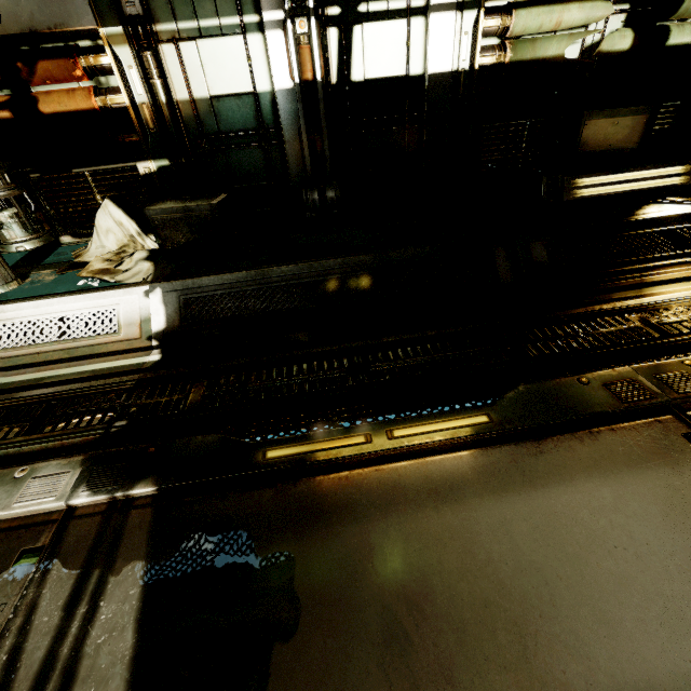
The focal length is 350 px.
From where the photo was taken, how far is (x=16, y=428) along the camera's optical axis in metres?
2.49

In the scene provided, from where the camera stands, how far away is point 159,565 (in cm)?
164

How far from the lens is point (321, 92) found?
389 centimetres

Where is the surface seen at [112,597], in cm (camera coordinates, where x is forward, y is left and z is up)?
(155, 104, -113)

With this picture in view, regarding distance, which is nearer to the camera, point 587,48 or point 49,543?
point 49,543

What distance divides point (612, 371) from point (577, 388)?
0.33 metres

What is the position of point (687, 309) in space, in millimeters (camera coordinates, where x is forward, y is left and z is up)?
(2945, -2913, 308)

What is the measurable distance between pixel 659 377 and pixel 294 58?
14.5 feet

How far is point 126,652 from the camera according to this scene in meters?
1.38

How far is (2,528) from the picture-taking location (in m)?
1.87

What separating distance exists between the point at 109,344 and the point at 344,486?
8.57 ft

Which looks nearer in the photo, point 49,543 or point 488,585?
point 488,585

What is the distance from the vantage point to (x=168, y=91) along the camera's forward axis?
154 inches

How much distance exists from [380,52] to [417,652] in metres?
5.22

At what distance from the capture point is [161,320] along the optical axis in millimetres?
3207

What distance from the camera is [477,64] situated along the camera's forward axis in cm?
410

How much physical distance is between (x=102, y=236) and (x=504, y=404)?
14.8 ft

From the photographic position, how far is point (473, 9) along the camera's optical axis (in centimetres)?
381

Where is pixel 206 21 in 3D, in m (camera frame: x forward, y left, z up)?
(3.61, 1.45, 3.39)

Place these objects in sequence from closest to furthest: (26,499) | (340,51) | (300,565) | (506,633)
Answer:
(506,633), (300,565), (26,499), (340,51)

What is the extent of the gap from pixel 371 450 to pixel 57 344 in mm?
3053

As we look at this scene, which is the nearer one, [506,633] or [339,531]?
[506,633]

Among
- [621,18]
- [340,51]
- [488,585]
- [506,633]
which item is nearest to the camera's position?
[506,633]
